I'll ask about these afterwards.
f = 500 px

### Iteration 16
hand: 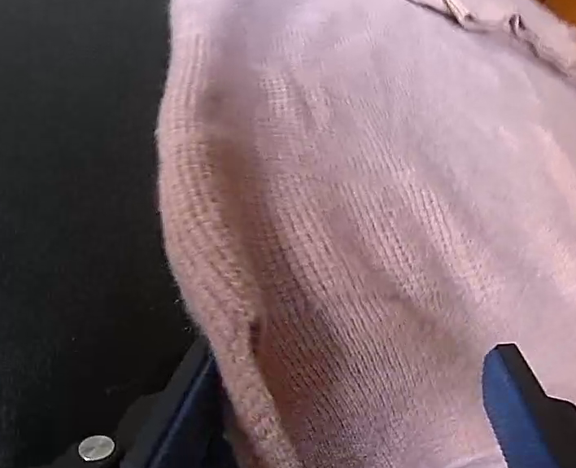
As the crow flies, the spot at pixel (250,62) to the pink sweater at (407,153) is 8.0 cm.
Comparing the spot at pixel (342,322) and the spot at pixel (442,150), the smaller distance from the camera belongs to the spot at pixel (342,322).
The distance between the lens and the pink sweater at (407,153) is 21.5 cm.
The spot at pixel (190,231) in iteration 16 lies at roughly 13.7 cm from the camera.
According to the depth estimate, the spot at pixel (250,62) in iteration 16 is 20.8 cm from the camera.

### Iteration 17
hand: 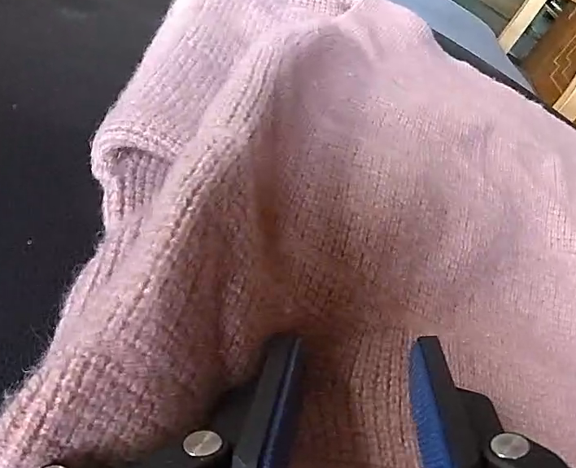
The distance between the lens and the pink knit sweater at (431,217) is 16.1 cm.
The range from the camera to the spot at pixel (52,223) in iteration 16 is 13.8 cm.
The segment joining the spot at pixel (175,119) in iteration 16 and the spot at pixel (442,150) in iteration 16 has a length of 12.9 cm.
